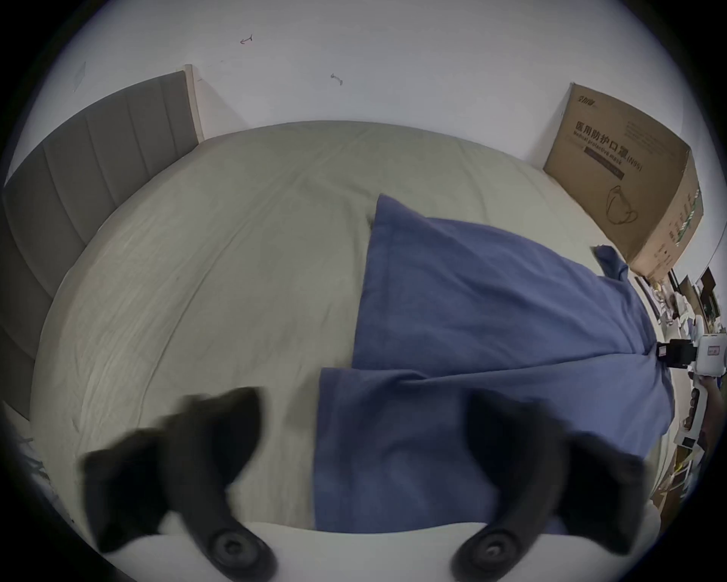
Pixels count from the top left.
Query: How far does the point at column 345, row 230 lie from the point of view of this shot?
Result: roughly 206 mm
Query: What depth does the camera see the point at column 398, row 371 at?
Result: roughly 123 mm
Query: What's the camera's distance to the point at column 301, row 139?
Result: roughly 426 mm
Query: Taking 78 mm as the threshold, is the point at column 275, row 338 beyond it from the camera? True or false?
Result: true
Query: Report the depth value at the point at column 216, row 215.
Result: roughly 219 mm
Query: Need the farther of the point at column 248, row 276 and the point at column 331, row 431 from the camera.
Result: the point at column 248, row 276
